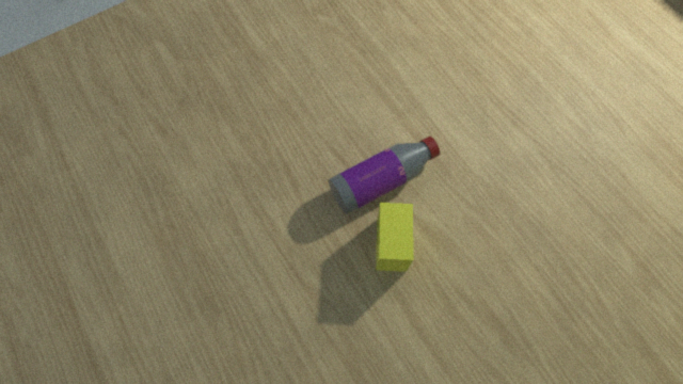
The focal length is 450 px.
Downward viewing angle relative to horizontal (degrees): 68 deg
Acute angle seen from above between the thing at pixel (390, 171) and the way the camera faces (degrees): 62 deg
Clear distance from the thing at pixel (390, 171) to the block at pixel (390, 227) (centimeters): 1.9 cm
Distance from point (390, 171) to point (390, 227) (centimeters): 8.0 cm
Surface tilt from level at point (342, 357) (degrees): 0 deg
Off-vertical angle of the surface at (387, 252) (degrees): 90 deg
